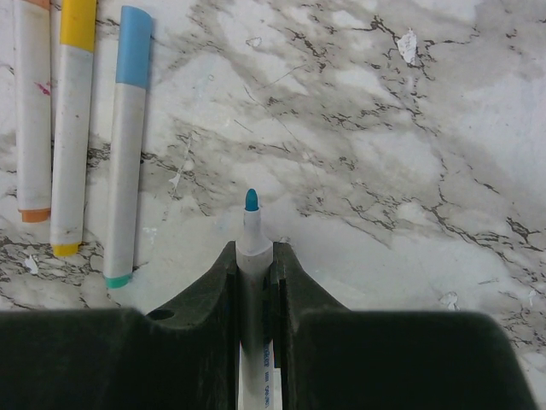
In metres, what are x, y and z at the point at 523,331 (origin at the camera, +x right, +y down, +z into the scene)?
(0.126, 0.063, 0.168)

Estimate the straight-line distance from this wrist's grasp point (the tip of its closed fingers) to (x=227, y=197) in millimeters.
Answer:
28

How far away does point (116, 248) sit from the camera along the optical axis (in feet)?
0.507

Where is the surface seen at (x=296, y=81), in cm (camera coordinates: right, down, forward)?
(1.0, -5.5, 14.7)

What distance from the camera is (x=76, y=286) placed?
0.167 metres

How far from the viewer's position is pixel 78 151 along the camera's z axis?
0.148 m

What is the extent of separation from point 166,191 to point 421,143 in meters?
0.119

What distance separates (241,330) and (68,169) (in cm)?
10.5

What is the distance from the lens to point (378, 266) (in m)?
0.163

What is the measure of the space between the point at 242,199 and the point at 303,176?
0.099 feet

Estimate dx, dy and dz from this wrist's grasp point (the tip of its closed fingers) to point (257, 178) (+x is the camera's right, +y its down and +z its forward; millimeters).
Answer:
(-1, -31, 7)

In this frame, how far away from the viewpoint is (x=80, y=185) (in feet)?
0.501

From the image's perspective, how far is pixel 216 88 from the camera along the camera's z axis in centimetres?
14.8

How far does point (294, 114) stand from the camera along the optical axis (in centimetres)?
15.0

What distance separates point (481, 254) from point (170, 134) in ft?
0.519

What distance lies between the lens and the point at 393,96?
148mm

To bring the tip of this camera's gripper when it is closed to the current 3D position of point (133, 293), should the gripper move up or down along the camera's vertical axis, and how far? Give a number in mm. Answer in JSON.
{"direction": "down", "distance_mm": 25}

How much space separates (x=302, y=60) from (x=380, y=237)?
0.291 ft

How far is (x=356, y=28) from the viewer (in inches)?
5.63

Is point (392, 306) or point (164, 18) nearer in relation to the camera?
point (164, 18)

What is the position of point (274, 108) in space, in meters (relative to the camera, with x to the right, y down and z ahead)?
(0.000, -0.043, 0.150)

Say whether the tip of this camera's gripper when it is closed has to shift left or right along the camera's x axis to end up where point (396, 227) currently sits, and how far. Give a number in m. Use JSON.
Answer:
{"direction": "right", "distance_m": 0.065}

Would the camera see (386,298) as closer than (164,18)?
No

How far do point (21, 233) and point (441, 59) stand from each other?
0.212 metres
